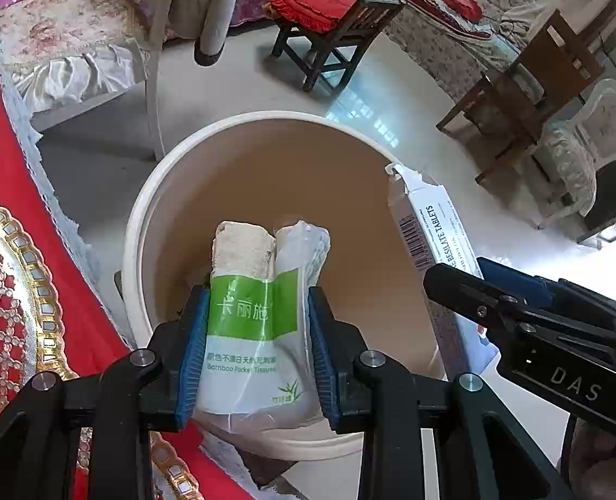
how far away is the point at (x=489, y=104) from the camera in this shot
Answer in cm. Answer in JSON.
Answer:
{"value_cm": 167}
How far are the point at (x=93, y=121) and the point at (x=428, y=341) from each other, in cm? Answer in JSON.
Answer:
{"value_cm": 113}
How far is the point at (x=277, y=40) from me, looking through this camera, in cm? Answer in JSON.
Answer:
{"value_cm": 125}
